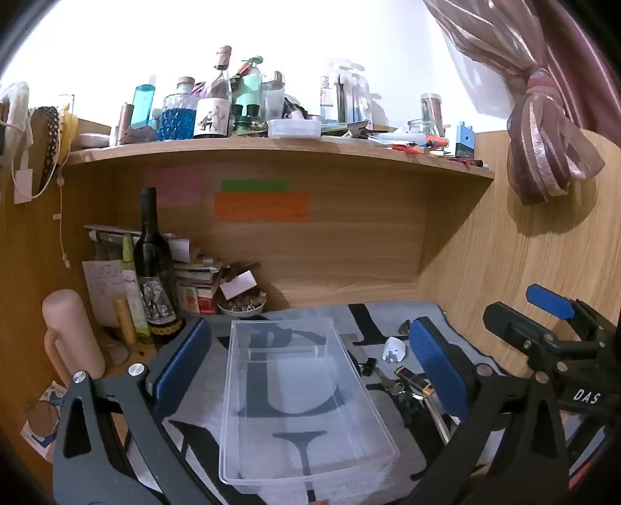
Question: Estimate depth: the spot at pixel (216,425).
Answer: The camera is 22.9 centimeters from the spot at pixel (216,425).

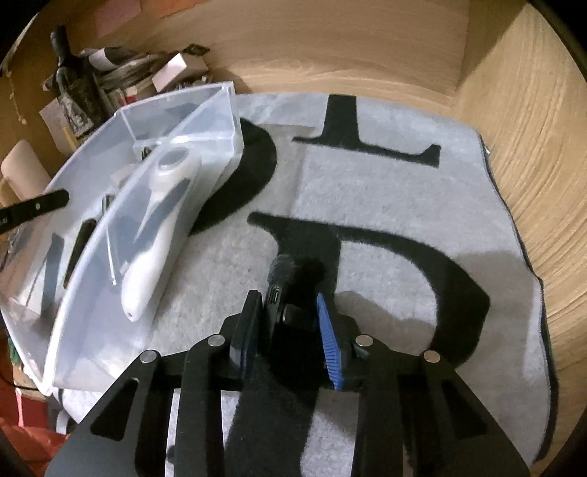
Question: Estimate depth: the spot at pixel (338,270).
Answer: The camera is 14.0 centimeters from the spot at pixel (338,270).

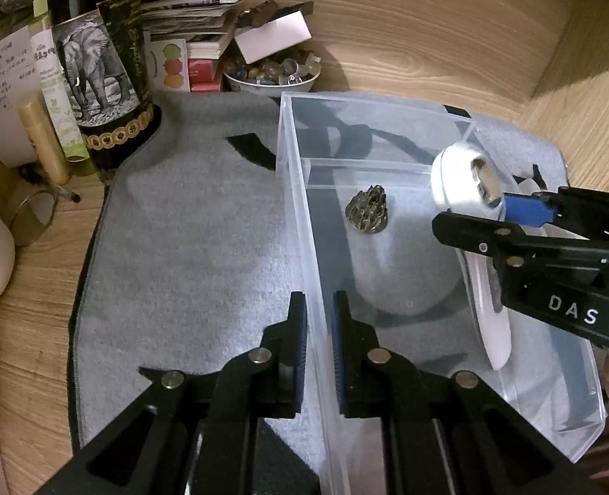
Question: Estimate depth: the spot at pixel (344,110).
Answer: The camera is 17.7 centimeters from the spot at pixel (344,110).

